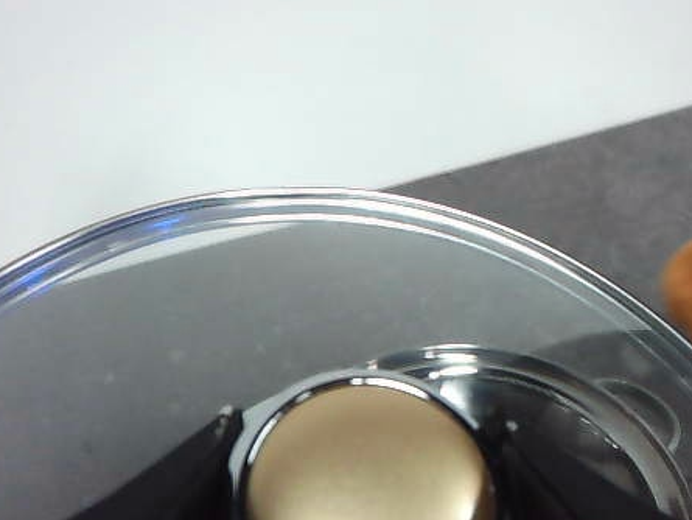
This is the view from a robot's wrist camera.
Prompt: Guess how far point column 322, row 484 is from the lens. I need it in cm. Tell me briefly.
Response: The depth of point column 322, row 484 is 10.1 cm.

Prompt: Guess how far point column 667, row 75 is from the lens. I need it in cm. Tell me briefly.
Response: Point column 667, row 75 sits 97.3 cm from the camera.

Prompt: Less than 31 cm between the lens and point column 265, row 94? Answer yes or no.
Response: no

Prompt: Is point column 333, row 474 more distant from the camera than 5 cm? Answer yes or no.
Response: yes

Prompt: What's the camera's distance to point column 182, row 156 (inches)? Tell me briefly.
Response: From the lens, point column 182, row 156 is about 30.9 in away.

